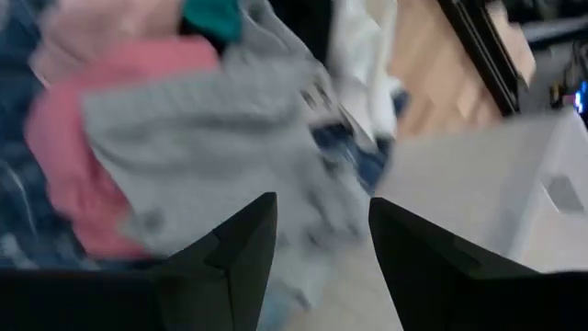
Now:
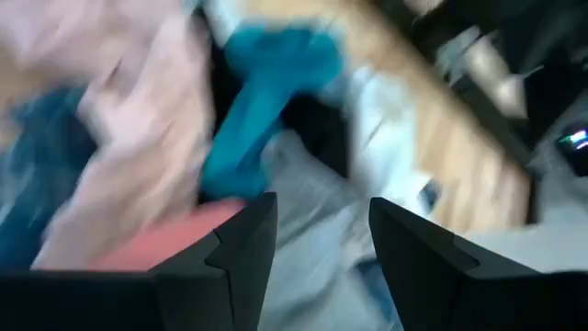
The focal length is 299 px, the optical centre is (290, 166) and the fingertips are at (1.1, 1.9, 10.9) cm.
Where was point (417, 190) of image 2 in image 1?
[386, 92]
